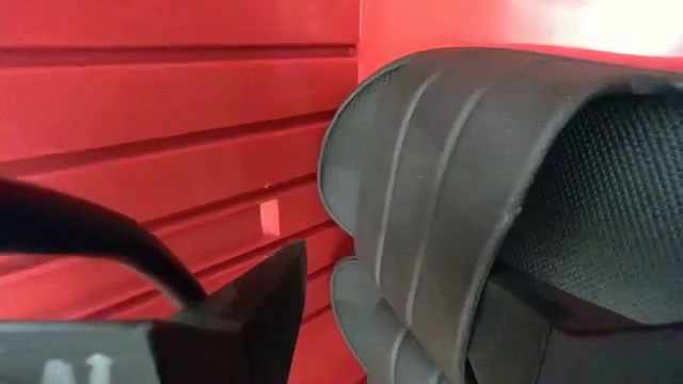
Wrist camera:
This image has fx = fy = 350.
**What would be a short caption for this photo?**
Dark slide sandals against red plastic

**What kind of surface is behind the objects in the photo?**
Glossy red plastic with grooves

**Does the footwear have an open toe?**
Yes, it does

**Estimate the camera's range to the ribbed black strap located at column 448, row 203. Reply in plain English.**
Its depth is about 3.5 inches.

